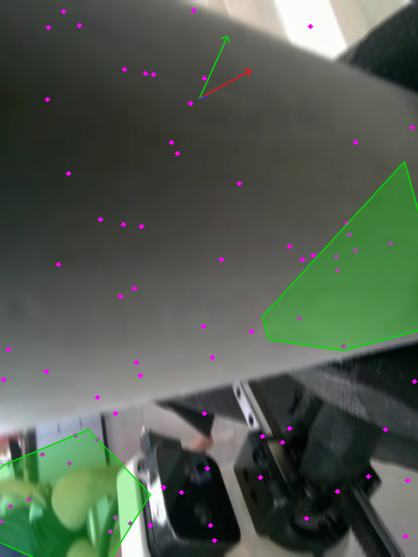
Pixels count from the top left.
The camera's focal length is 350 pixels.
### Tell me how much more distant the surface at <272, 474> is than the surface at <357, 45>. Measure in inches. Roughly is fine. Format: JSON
{"answer_in": 3}

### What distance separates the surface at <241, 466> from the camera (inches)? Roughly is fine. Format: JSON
{"answer_in": 6}

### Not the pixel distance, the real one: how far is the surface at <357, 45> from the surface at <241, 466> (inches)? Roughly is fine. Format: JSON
{"answer_in": 6}

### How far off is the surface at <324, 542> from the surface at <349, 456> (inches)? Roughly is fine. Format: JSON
{"answer_in": 2}

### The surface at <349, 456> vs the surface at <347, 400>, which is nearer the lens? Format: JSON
{"answer": "surface at <347, 400>"}

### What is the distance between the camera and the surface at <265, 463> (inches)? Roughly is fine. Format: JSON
{"answer_in": 6}

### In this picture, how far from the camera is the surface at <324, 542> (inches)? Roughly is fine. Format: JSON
{"answer_in": 6}

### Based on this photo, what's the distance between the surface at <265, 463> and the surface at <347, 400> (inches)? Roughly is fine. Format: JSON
{"answer_in": 4}

